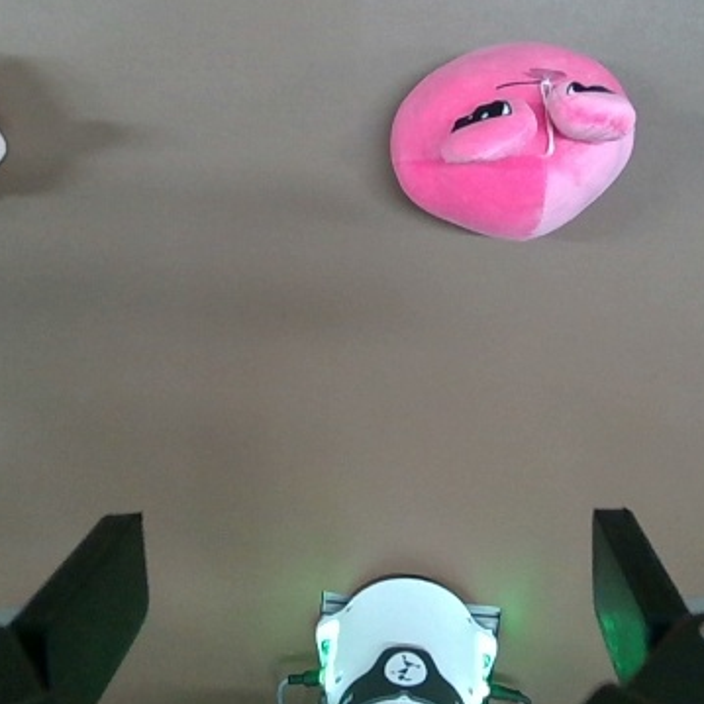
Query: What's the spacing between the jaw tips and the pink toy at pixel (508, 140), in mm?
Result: 363
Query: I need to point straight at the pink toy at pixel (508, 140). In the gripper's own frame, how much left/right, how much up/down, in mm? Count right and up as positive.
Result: [72, 90]
